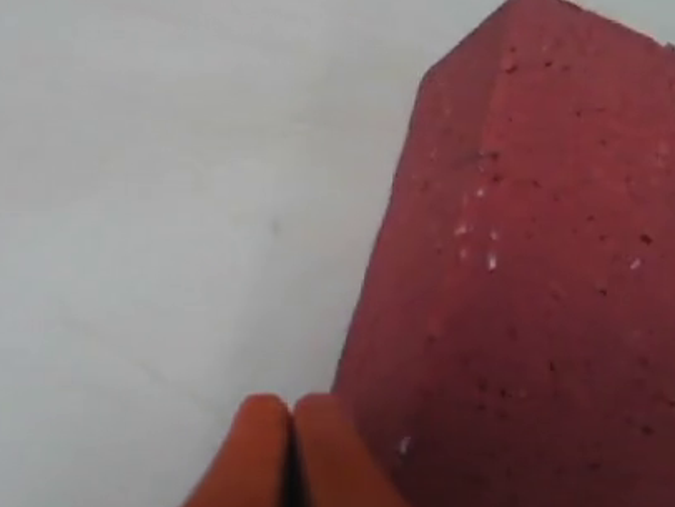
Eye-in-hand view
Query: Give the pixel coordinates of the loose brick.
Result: [601, 361]
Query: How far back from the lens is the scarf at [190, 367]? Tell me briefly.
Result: I don't see any scarf in this image.
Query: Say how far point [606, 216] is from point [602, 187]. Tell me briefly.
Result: Looks like 0.005 meters.
